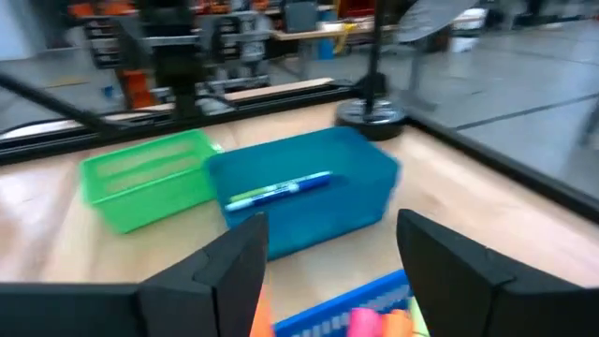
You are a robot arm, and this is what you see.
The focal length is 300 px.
Please tell me the depth of the spot at pixel <421, 14> as seen from the camera. Use inches. Answer in a sentence. I'd say 15.0 inches.
Range to the spot at pixel <539, 100> in inches? Tell me briefly. Approximately 107.9 inches.
Depth ordering question: the spot at pixel <271, 280> in front of the spot at pixel <561, 42> relative to the camera? (yes/no) yes
the spot at pixel <305, 323> or the spot at pixel <137, 244> nearer to camera
Answer in a sentence. I'd say the spot at pixel <305, 323>.
please estimate depth for the spot at pixel <582, 232>
Use inches. Tell me briefly. Somewhere near 12.1 inches.
